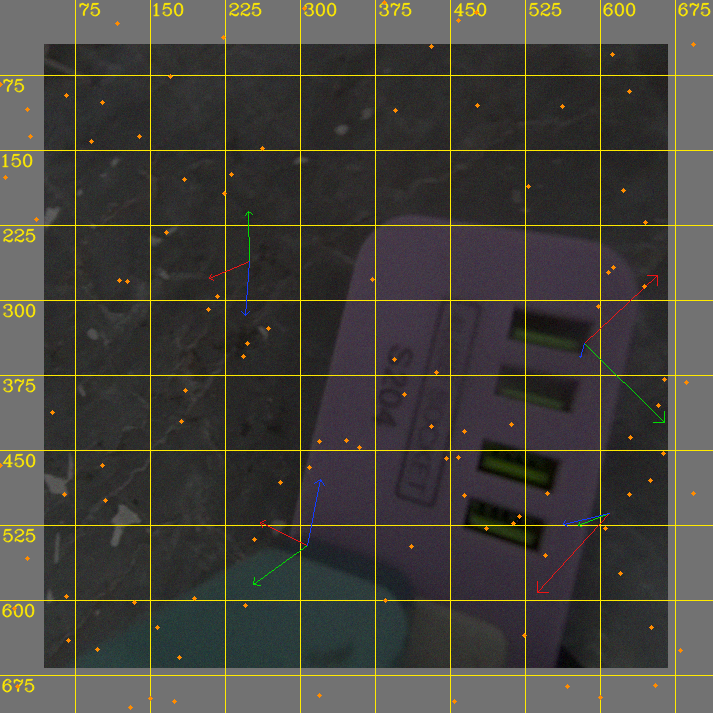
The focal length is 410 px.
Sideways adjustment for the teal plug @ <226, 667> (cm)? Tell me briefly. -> Maybe 1.7cm left.
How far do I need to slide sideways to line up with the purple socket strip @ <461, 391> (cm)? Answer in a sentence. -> It comes to 1.6cm right.
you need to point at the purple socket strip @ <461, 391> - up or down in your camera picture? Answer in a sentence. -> It has to go up to point at the purple socket strip @ <461, 391>.
